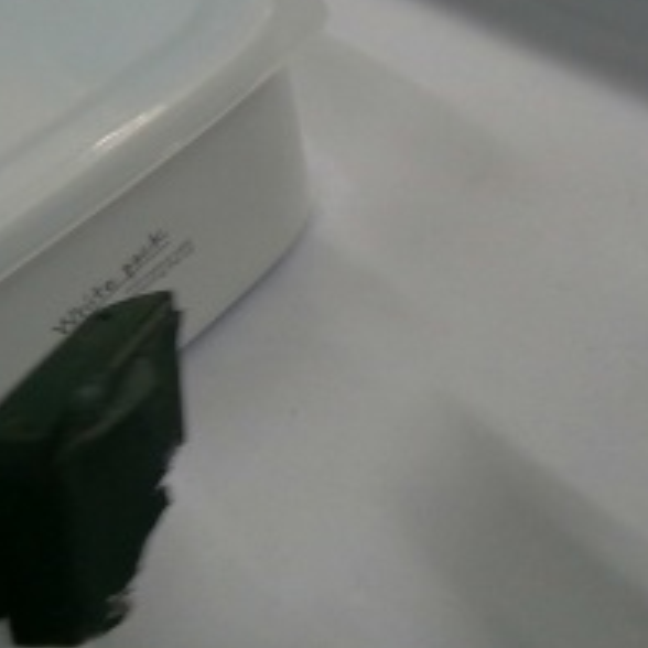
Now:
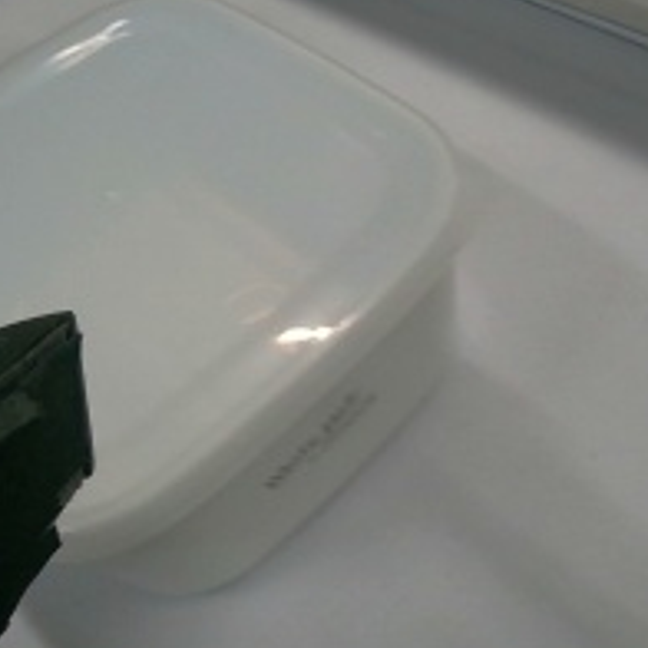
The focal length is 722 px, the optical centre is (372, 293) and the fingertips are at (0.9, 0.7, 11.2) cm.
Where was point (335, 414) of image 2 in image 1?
[138, 255]
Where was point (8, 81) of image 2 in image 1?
out of view
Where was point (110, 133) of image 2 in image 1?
out of view
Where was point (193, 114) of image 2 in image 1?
out of view
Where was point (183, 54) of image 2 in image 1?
out of view
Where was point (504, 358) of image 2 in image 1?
[363, 239]
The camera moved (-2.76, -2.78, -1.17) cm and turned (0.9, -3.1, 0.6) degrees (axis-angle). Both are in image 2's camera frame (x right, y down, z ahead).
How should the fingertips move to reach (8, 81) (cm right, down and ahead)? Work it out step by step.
In image 1: out of view, so can't triangulate
Depth ≈ 17.7 cm
Right of the camera = (x − centre x) × depth / focal length = (8 − 372) × 17.7 / 722 = -8.9 cm
Down from the camera = (y − centre y) × depth / focal length = (81 − 293) × 17.7 / 722 = -5.2 cm
From the fingertips = (right, down, depth) − fingertips = (-8.9, -5.2, 17.7) − (0.9, 0.7, 11.2) = (-9.8, -5.9, 6.5) cm
Between the fingers? no
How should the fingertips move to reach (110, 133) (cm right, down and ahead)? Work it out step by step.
In image 1: out of view, so can't triangulate
Depth ≈ 16.3 cm
Right of the camera = (x − centre x) × depth / focal length = (110 − 372) × 16.3 / 722 = -5.9 cm
Down from the camera = (y − centre y) × depth / focal length = (133 − 293) × 16.3 / 722 = -3.6 cm
From the fingertips = (right, down, depth) − fingertips = (-5.9, -3.6, 16.3) − (0.9, 0.7, 11.2) = (-6.8, -4.3, 5.1) cm
Between the fingers? no
